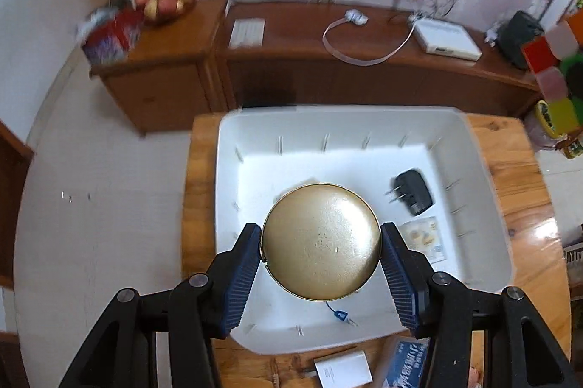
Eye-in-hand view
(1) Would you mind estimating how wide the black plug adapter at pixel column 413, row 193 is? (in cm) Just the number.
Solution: 4.5
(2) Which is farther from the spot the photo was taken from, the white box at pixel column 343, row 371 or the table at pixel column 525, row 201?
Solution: table
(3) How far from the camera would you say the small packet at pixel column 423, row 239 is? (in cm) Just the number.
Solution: 27.9
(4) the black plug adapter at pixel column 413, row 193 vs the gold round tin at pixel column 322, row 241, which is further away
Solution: black plug adapter
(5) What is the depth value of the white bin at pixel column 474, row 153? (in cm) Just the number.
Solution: 28.7
